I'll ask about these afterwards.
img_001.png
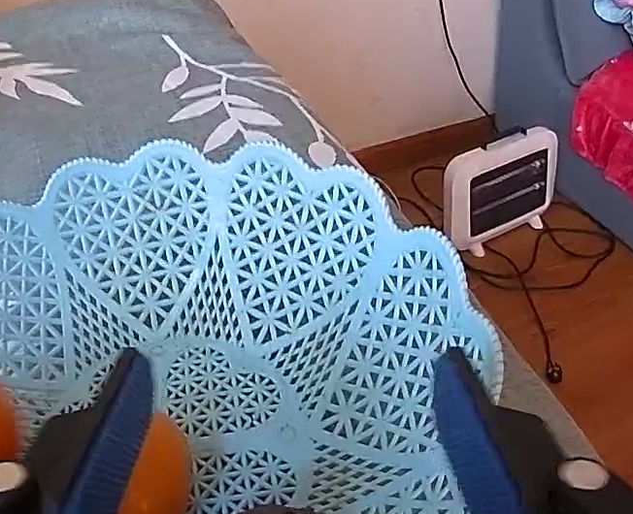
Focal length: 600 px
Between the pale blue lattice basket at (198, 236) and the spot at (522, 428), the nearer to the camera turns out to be the spot at (522, 428).
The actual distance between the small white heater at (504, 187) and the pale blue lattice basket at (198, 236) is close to 116.5 cm.
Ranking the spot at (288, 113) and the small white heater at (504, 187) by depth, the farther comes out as the small white heater at (504, 187).
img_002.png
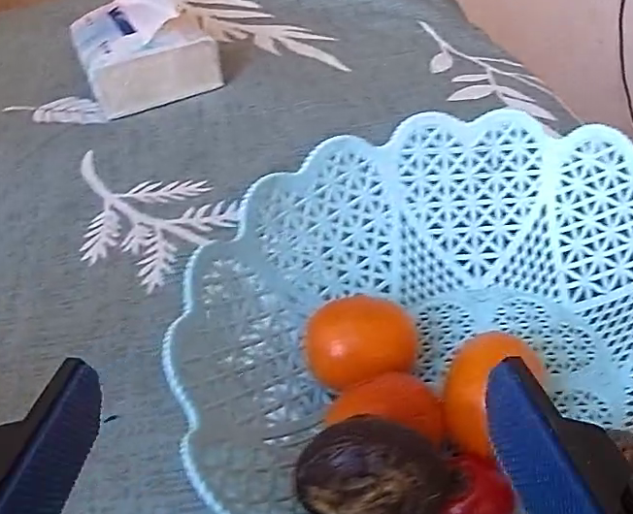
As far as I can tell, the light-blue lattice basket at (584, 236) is 24.2 cm from the camera.
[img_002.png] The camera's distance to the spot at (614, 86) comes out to 137.3 cm.
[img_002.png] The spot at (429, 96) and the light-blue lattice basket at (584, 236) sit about 18.6 cm from each other.
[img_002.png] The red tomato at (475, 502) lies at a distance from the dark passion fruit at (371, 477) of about 3.7 cm.
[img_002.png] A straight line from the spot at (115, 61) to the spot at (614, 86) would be 139.1 cm long.
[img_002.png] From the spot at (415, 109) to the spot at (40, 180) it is 24.5 cm.
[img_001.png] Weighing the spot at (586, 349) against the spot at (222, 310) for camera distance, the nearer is the spot at (222, 310).
